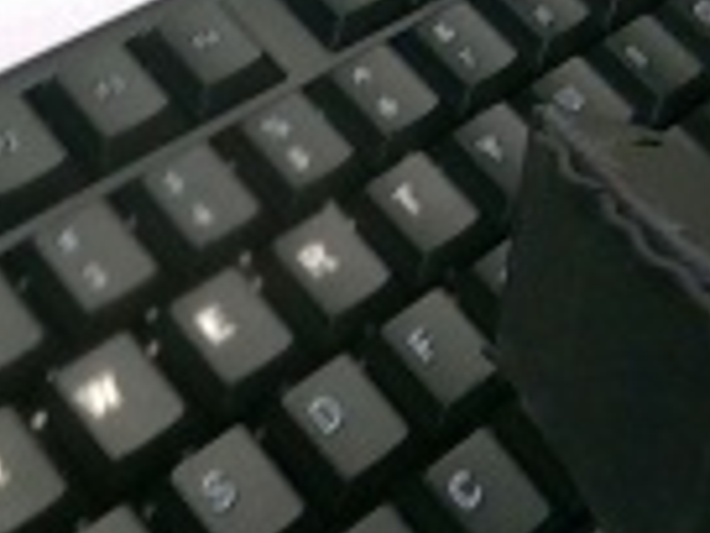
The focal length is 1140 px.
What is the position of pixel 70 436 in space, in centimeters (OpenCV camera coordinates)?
(-3.7, 2.2, 14.1)

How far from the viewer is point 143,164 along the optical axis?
165 millimetres

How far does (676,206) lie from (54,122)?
101mm

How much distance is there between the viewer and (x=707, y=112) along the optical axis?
0.202 m

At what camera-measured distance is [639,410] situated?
0.095 metres

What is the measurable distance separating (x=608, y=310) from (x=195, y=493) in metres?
0.063

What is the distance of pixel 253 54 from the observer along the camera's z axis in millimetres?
178

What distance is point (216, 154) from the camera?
172 mm

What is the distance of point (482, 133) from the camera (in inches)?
7.25

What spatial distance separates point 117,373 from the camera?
14.5 centimetres

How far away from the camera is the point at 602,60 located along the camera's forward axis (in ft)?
0.665

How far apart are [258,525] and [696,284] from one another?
0.233ft

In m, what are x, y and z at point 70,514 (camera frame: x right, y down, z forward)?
(-0.036, 0.031, 0.137)

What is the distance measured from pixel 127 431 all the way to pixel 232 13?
3.01 inches

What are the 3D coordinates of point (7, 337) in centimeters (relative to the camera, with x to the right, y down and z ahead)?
(-4.6, 0.9, 14.3)

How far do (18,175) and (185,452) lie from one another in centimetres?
4.6

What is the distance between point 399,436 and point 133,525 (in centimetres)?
3.8

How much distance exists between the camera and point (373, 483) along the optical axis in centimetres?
15.2
